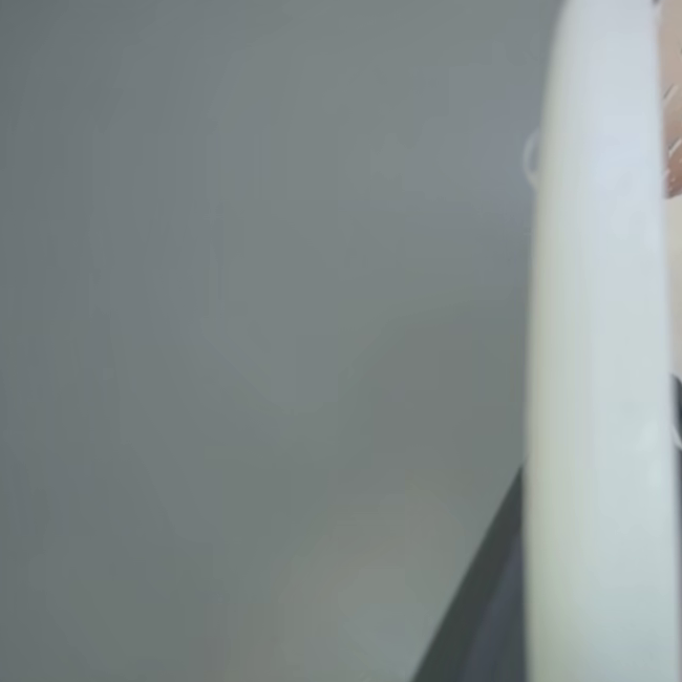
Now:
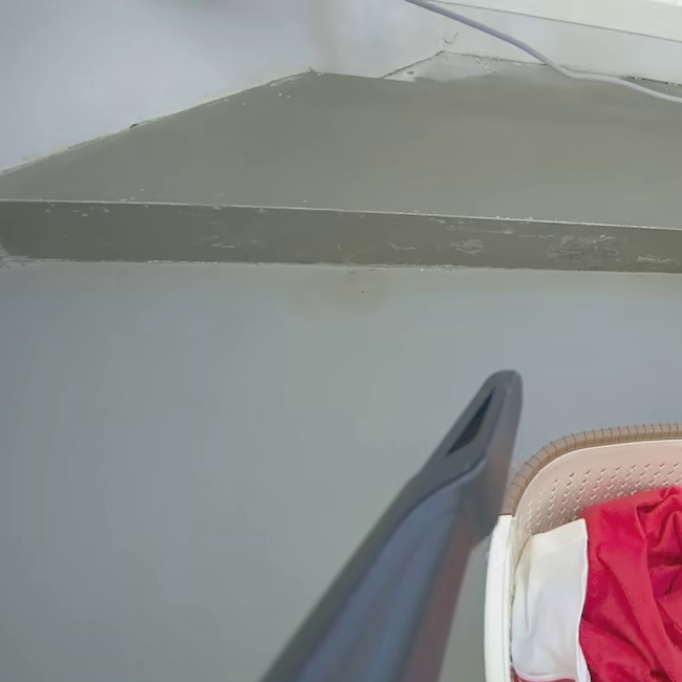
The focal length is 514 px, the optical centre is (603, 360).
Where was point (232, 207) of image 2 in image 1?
out of view
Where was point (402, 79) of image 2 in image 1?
out of view
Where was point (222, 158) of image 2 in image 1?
out of view
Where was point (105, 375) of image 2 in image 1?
out of view
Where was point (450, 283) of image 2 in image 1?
out of view
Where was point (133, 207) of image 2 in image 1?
out of view
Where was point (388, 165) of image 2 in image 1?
out of view
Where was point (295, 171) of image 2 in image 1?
out of view
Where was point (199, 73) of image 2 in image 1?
out of view
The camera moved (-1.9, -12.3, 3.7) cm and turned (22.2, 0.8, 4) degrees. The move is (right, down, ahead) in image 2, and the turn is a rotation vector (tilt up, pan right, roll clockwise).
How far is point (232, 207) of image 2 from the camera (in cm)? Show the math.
In image 1: out of view, so can't triangulate
Depth by eye ≈ 47.0 cm
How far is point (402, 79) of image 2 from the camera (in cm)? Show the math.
In image 1: out of view, so can't triangulate
Depth by eye ≈ 64.6 cm
